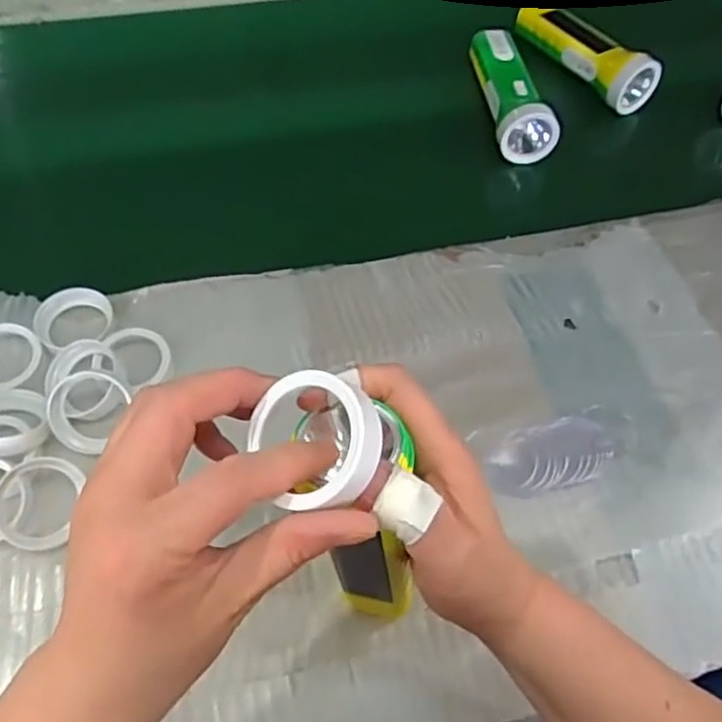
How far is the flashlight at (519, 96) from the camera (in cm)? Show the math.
Endpoints: (495, 28), (538, 162)
Physical size ≈ 13.3 cm
Size in pixels = √((538 - 495)² + (162 - 28)²) = 141 px
Focal length ≈ 650 px
Distance = focal length × physical size / size in pixels = 650 × 13.3 / 141 = 61.3 cm
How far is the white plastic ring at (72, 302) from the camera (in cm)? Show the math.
Endpoints: (33, 330), (111, 304)
Physical size ≈ 6.0 cm
Size in pixels = √((111 - 33)² + (330 - 304)²) = 82 px
Distance = focal length × physical size / size in pixels = 650 × 6.0 / 82 = 47.6 cm
